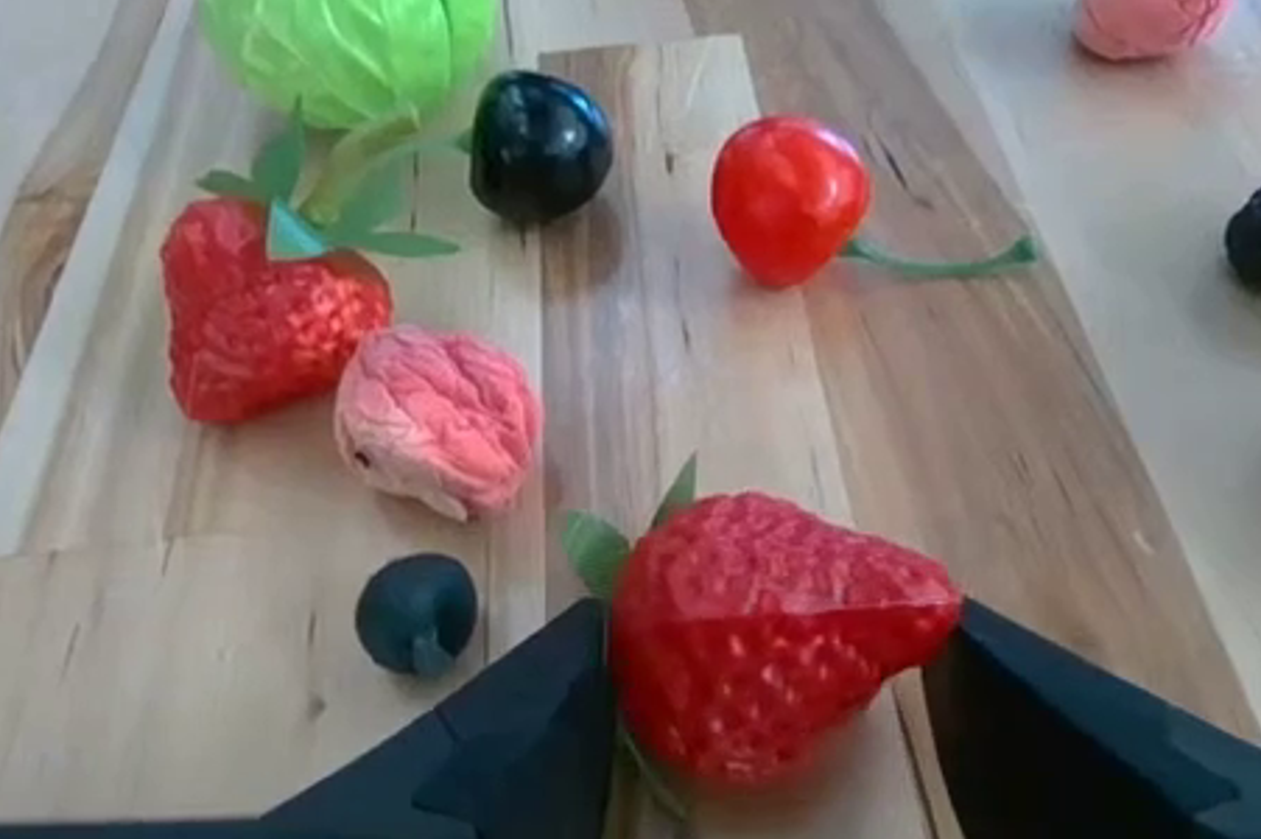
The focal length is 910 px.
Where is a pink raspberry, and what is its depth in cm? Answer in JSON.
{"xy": [434, 415], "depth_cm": 11.8}
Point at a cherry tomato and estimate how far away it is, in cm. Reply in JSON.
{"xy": [784, 199], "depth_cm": 14.0}
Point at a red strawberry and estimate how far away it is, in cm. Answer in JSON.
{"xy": [781, 630], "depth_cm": 9.4}
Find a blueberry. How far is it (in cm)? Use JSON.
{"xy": [420, 613], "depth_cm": 11.1}
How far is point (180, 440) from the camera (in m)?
0.140
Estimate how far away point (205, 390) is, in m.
0.133
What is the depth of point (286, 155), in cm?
12.9
